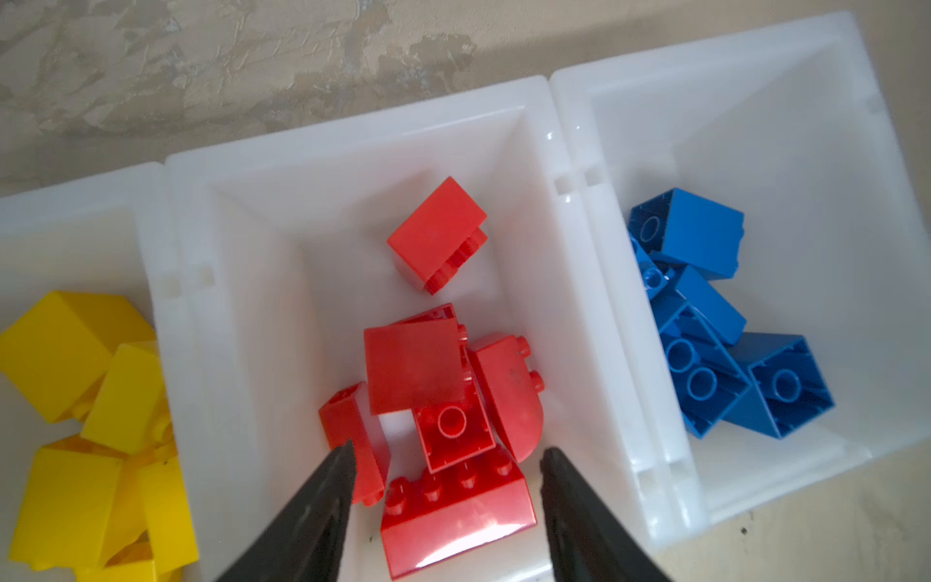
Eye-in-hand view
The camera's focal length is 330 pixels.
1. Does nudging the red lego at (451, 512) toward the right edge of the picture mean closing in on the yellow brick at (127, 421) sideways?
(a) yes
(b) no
(b)
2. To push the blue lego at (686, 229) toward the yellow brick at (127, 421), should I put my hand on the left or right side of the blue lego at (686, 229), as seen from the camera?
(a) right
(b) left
(a)
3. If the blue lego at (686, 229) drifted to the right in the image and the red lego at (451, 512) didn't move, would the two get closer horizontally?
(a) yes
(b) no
(b)
